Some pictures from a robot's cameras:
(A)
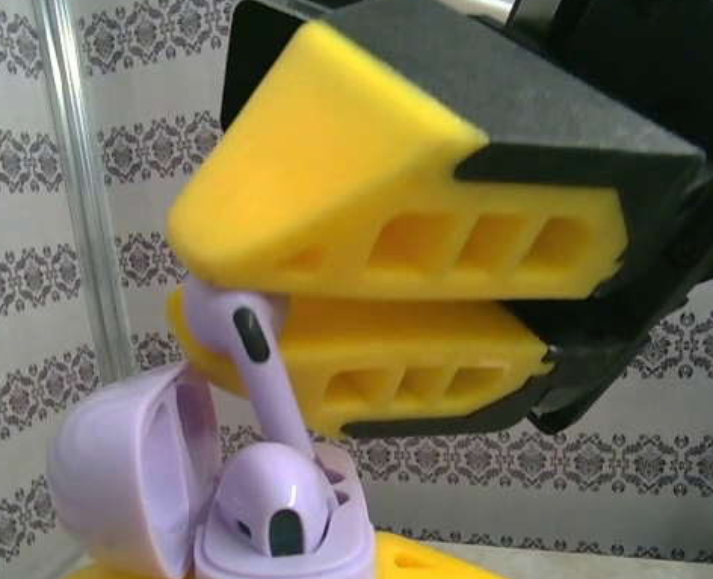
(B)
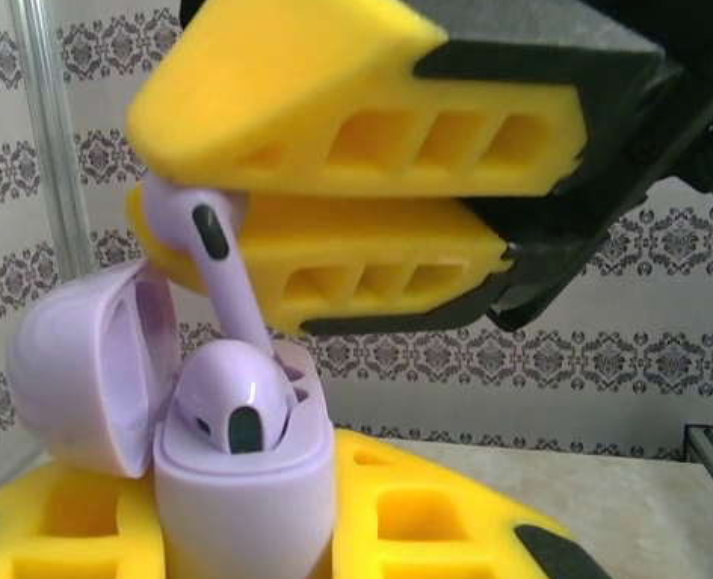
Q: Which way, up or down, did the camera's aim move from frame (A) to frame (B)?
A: Down.
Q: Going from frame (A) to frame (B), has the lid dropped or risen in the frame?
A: Risen.
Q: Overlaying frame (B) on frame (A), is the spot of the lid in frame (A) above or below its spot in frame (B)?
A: Below.
